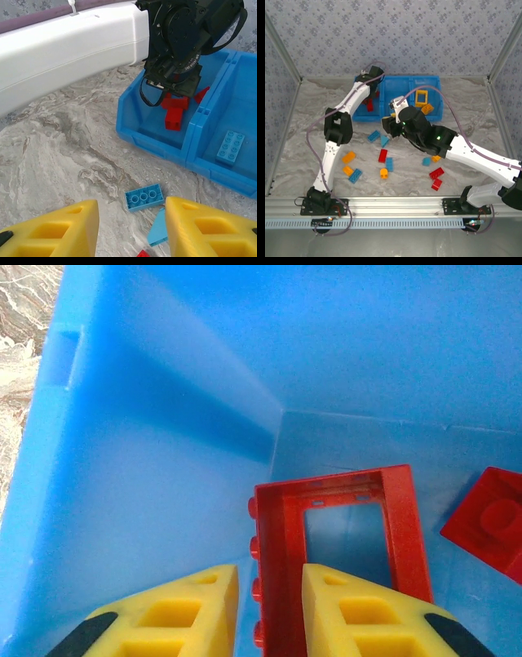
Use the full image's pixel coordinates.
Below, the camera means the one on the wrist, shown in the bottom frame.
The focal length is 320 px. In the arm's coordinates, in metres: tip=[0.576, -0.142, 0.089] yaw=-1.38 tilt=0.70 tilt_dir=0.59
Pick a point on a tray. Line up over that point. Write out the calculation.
Tray: at (147, 469)
Spot straight below the gripper: (297, 567)
Error right in the picture ≈ -0.025 m
Error up in the picture ≈ 0.030 m
Picture right, in the arm's axes = (cos(yaw), sin(yaw)) = (cos(-1.38), sin(-1.38)) = (0.190, -0.982)
Picture up, in the arm's axes = (-sin(yaw), cos(yaw)) = (0.982, 0.190)
Move = error right × picture right + error up × picture up = -0.025 × (0.190, -0.982) + 0.030 × (0.982, 0.190) = (0.025, 0.030) m
Goal = tip + move = (0.576, -0.142) + (0.025, 0.030) = (0.601, -0.112) m
Length of the move = √(0.025² + 0.030²) = 0.039 m
Lined up before moving (within 0.02 m)? 0.039 ≥ 0.02, so no
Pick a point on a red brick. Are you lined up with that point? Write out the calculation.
Red brick: at (490, 518)
Spot straight below the gripper: (297, 567)
Error right in the picture ≈ 0.068 m
Error up in the picture ≈ 0.018 m
Picture right, in the arm's axes = (cos(yaw), sin(yaw)) = (cos(-1.38), sin(-1.38)) = (0.190, -0.982)
Picture up, in the arm's axes = (-sin(yaw), cos(yaw)) = (0.982, 0.190)
Move = error right × picture right + error up × picture up = 0.068 × (0.190, -0.982) + 0.018 × (0.982, 0.190) = (0.031, -0.063) m
Goal = tip + move = (0.576, -0.142) + (0.031, -0.063) = (0.607, -0.205) m
Length of the move = √(0.031² + (-0.063)²) = 0.070 m
Lined up (within 0.02 m)? 0.070 ≥ 0.02, so no
